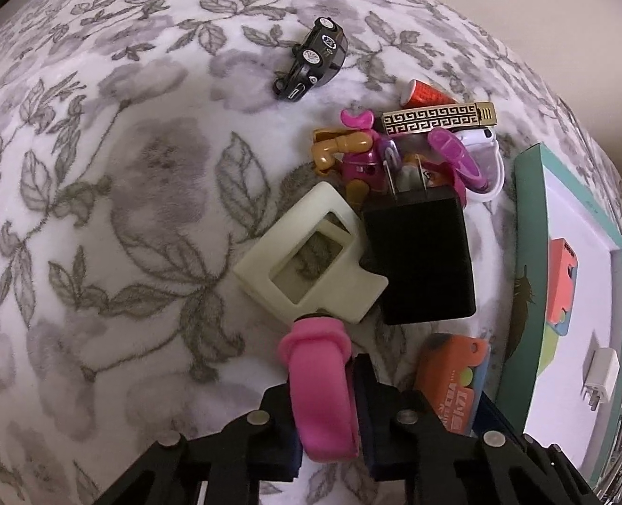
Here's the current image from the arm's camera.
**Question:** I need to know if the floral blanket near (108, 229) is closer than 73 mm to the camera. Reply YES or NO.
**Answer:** NO.

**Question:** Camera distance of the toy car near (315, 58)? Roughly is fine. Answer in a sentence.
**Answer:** Relative to the camera, the toy car near (315, 58) sits at a depth of 126 mm.

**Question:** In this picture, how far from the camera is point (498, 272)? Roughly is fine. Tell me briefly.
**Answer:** Point (498, 272) sits 157 mm from the camera.

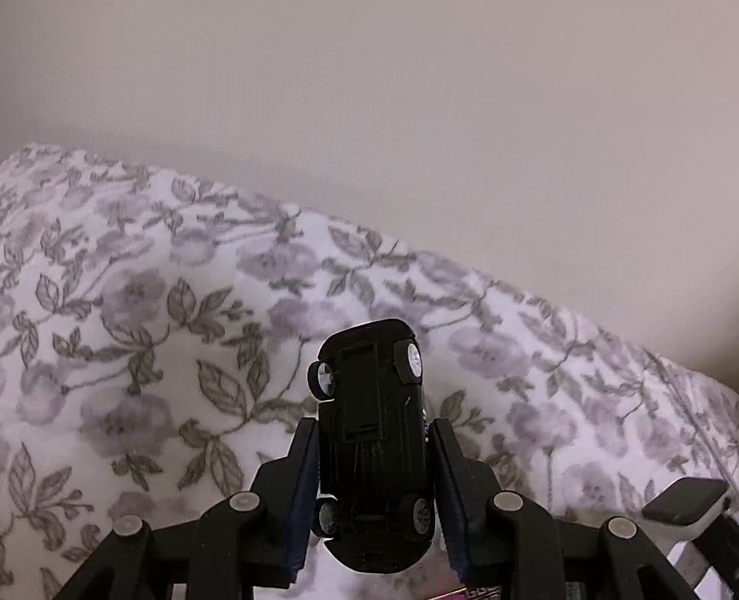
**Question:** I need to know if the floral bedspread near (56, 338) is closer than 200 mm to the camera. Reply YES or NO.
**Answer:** NO.

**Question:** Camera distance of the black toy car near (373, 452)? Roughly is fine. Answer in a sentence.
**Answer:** Relative to the camera, the black toy car near (373, 452) sits at a depth of 99 mm.

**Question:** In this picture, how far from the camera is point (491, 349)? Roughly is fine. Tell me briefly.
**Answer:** Point (491, 349) sits 328 mm from the camera.

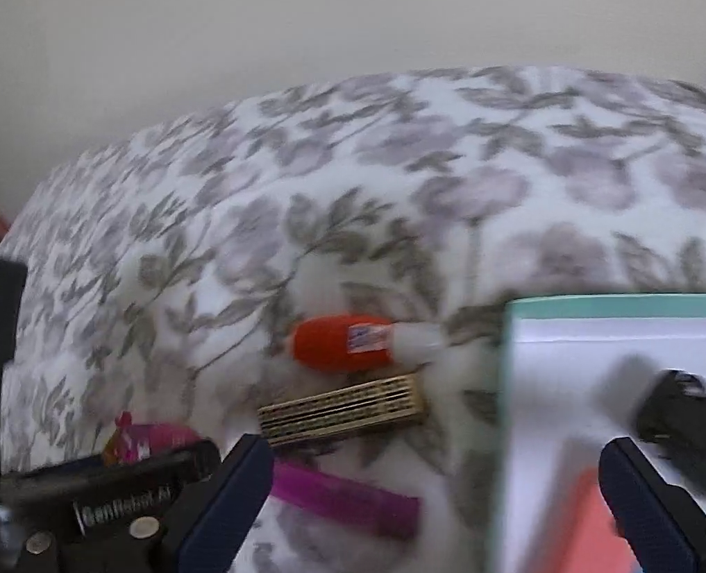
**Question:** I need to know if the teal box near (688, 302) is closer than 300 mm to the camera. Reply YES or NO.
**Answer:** YES.

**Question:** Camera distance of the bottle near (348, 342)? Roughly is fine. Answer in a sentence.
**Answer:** Relative to the camera, the bottle near (348, 342) sits at a depth of 199 mm.

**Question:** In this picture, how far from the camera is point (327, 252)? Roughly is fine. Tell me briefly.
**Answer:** Point (327, 252) sits 259 mm from the camera.

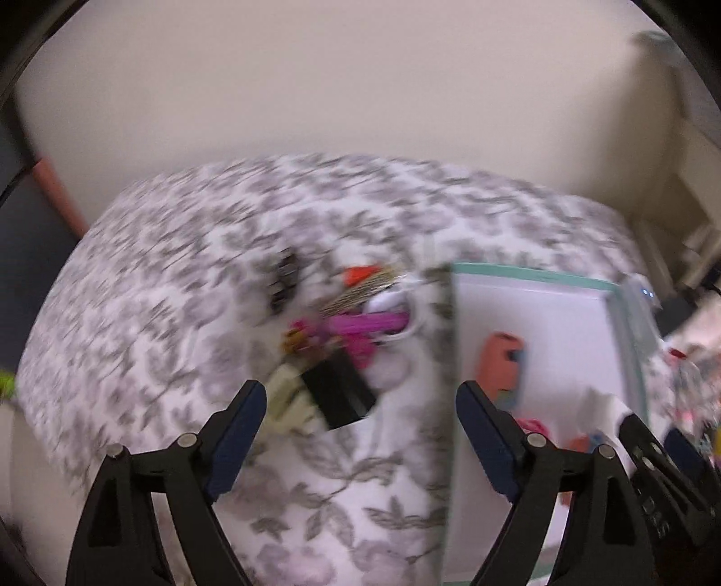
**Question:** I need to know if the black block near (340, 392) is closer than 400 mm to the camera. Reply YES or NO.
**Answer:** YES.

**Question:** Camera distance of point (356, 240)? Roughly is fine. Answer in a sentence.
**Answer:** Relative to the camera, point (356, 240) sits at a depth of 319 mm.

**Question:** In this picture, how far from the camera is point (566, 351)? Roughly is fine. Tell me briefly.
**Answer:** Point (566, 351) sits 223 mm from the camera.

